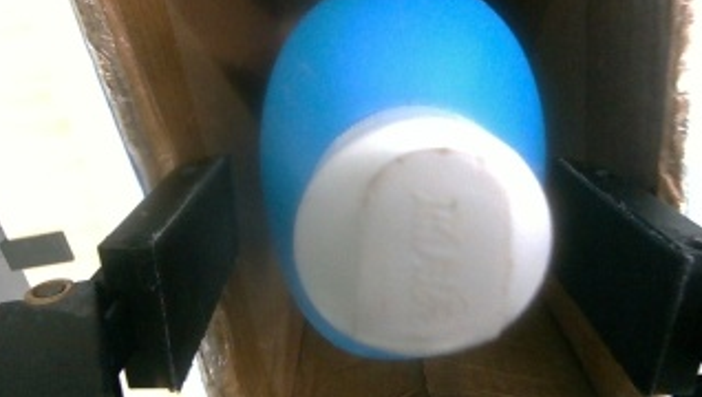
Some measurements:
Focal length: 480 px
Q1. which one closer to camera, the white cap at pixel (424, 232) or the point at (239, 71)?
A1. white cap at pixel (424, 232)

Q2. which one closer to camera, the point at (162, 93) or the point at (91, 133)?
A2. point at (162, 93)

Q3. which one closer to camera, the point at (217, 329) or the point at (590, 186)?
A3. point at (590, 186)

